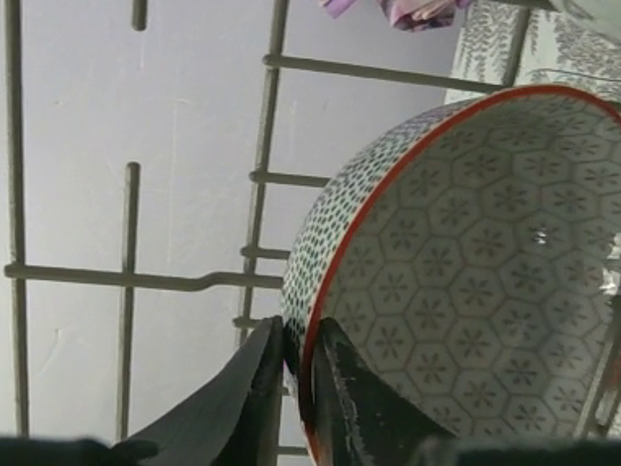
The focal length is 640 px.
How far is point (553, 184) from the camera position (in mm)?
175

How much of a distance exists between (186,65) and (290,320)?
44.6 cm

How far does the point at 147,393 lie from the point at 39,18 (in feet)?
1.207

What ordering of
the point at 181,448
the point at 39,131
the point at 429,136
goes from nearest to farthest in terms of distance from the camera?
the point at 181,448 → the point at 429,136 → the point at 39,131

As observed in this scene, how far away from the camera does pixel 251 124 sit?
0.566 metres

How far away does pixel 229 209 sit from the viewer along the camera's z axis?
1.937 feet

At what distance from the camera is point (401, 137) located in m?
0.143

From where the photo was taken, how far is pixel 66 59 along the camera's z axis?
53.2 cm

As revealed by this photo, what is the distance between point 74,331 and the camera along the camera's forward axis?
24.30 inches

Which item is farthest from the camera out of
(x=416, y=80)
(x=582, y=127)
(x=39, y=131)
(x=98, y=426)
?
(x=98, y=426)

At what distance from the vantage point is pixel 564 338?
7.49 inches

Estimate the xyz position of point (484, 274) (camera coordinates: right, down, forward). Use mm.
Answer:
(51, 12, 186)

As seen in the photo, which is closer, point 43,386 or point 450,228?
point 450,228

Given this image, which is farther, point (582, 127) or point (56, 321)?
point (56, 321)

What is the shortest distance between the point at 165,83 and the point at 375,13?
18.8 cm

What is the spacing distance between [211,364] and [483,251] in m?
0.501

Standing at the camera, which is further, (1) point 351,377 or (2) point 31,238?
(2) point 31,238

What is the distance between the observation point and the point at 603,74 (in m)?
0.308

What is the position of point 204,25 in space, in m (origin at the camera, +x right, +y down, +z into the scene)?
(-0.088, -0.173, 0.534)

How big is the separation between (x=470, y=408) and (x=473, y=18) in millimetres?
371

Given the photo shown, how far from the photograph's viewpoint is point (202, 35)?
53.6cm

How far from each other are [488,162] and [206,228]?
0.448m

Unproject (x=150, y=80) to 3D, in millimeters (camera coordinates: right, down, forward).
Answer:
(-136, -130, 545)
